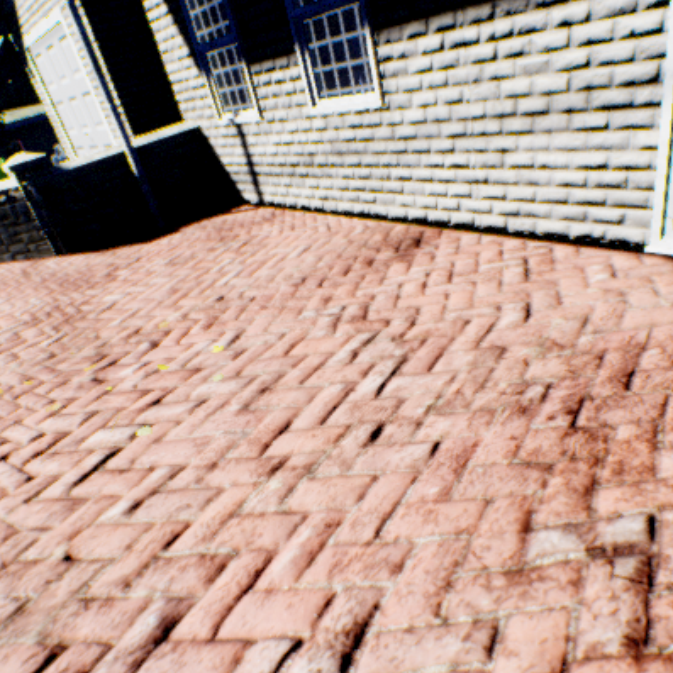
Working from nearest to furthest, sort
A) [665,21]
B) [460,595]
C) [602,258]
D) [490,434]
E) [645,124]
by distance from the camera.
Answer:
[460,595] < [490,434] < [665,21] < [645,124] < [602,258]

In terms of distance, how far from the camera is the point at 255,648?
1701mm

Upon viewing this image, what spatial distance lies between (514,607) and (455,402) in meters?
1.15

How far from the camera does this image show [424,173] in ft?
15.7

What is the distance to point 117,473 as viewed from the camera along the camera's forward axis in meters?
2.70

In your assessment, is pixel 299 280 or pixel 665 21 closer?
pixel 665 21

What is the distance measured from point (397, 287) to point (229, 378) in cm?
146

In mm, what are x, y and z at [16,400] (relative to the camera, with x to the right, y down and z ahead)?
(-2195, 452, 3645)

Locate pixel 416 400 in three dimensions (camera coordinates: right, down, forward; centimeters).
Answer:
(41, 34, 275)

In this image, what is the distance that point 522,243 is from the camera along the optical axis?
432 cm

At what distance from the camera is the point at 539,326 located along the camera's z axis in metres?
3.16

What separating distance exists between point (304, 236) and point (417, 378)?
311cm

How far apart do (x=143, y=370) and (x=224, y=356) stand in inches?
23.2

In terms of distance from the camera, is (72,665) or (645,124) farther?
(645,124)

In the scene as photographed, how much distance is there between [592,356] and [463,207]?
7.15ft

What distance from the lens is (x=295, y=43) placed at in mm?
5274

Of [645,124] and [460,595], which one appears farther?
[645,124]

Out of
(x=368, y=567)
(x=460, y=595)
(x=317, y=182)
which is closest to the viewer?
(x=460, y=595)

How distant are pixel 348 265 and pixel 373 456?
2521mm

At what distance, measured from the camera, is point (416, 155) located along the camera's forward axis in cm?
478

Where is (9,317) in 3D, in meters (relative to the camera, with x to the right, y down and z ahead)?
(-3.10, -0.16, 5.12)

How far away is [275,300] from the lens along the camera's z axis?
4308 mm

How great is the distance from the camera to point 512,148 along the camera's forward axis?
4038 mm
